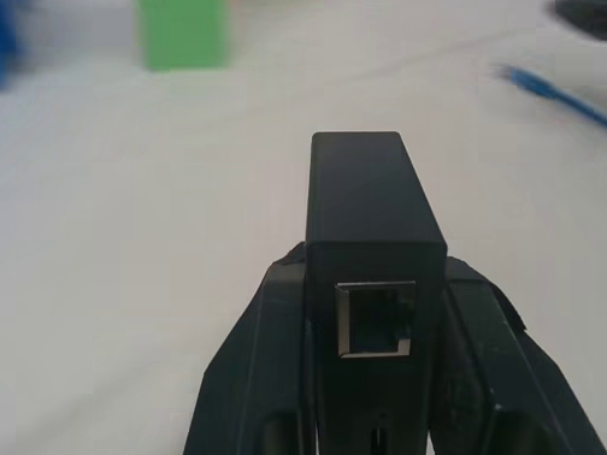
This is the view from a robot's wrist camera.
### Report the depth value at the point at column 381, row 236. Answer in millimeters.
67 mm.

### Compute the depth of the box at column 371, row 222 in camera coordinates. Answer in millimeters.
That's 71 mm.

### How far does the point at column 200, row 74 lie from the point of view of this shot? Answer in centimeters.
The point at column 200, row 74 sits about 30.5 cm away.

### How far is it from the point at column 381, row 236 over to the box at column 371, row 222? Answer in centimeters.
Close to 0.4 cm.

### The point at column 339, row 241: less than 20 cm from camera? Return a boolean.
True

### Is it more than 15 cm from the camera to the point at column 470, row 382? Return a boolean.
False

